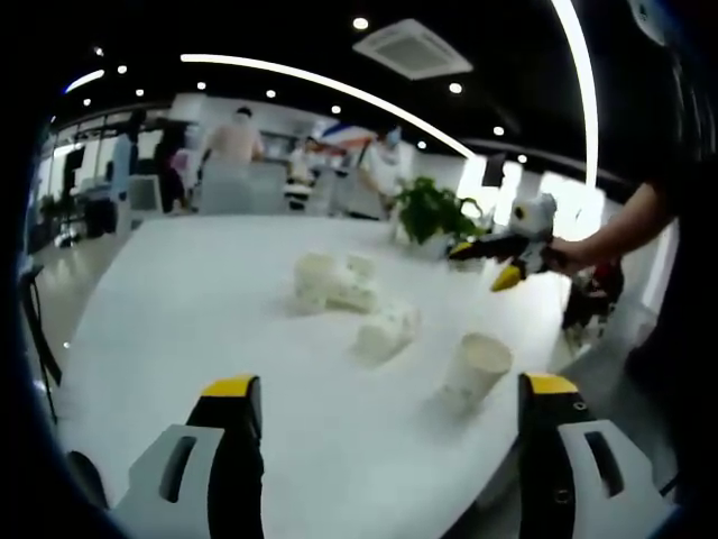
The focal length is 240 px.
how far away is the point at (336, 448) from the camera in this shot The depth is 183 mm.
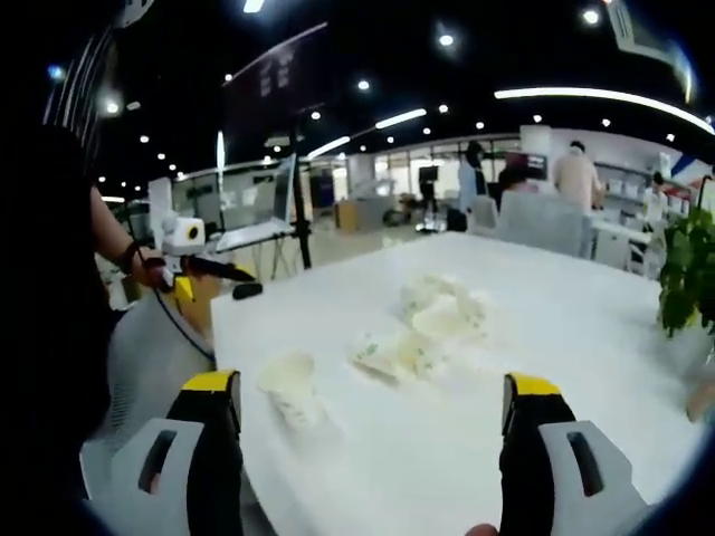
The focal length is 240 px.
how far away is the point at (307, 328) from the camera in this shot The depth is 454 mm.
